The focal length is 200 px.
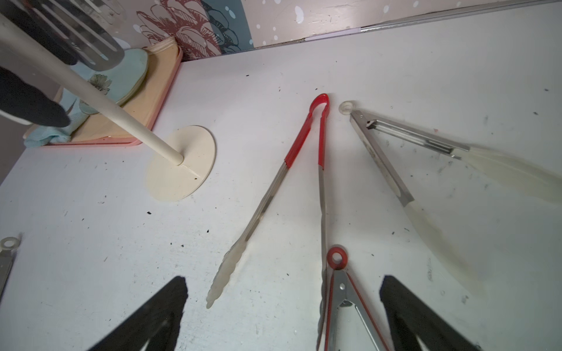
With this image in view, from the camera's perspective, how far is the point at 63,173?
0.430 metres

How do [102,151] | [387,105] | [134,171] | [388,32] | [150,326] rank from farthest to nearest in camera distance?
[102,151] → [134,171] → [388,32] → [387,105] → [150,326]

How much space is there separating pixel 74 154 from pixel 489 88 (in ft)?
2.537

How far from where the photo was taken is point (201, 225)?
295mm

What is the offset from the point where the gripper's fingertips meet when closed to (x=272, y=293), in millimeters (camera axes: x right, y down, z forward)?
(-12, 83, 141)

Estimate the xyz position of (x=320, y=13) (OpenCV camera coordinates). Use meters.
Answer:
(0.077, -0.297, 0.391)

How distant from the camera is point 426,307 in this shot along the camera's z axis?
72 mm

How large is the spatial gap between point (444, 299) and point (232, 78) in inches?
17.79

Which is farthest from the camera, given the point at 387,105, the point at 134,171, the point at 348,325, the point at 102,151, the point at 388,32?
the point at 102,151

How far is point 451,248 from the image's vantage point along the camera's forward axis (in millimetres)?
190

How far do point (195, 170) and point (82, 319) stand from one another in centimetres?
25.2

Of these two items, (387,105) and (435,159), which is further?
(387,105)

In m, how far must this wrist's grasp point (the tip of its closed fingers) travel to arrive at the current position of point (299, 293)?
0.157

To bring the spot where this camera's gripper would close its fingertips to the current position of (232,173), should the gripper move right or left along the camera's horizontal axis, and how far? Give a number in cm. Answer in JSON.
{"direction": "left", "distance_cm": 8.0}

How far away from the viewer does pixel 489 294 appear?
0.187 meters

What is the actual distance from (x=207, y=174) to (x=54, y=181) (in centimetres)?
38.4

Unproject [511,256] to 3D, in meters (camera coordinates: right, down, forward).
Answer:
(0.225, 0.076, 0.193)

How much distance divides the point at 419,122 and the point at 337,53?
0.186 metres

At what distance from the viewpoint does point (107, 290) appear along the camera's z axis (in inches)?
11.53

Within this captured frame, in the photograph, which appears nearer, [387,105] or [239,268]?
[239,268]

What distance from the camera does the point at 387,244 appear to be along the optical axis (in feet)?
0.736

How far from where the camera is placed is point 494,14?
12.07 inches

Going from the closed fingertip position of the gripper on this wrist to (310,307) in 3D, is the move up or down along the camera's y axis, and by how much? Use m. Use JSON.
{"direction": "down", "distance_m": 0.090}

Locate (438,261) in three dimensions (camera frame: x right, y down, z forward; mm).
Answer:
(165, 86, 207)

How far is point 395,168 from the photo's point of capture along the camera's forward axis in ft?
0.834

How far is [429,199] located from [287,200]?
0.172 metres
